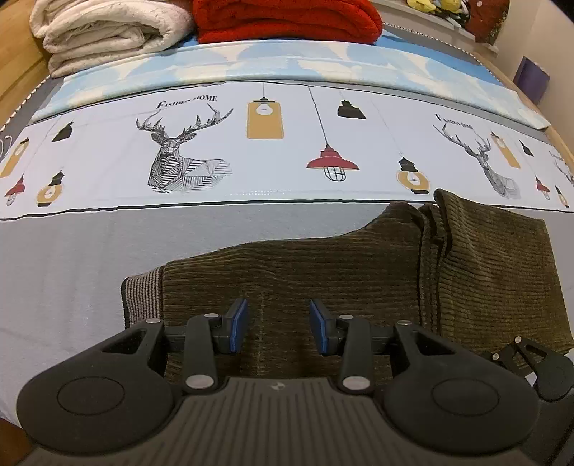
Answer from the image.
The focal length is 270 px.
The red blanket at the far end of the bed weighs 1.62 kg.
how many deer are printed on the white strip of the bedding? There are two deer printed on it.
Please verify whether the lens is less than 900 millimeters from the red blanket at (287, 18). Reply YES or NO. YES
What's the depth of the spot at pixel (293, 319) in this frame? 241 millimeters
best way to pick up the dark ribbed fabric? Pinch an edge, lift slowly.
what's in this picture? Black robot grippers over a bed with dark ribbed fabric laid out on a grey sheet, and folded blankets at the far end.
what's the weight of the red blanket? The red blanket weighs 1.62 kg.
